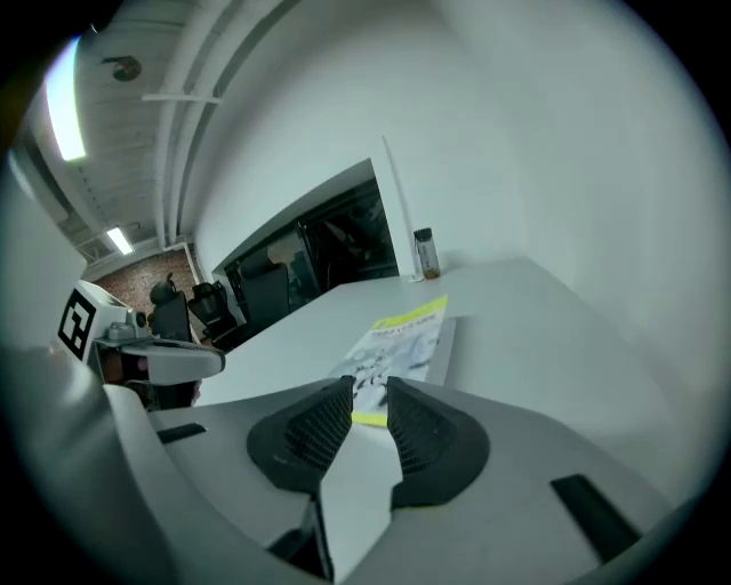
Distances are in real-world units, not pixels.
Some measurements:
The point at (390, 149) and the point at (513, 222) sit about 24.6 in from each other.
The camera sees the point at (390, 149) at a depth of 26.0 in.
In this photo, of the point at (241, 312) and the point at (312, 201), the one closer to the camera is the point at (312, 201).
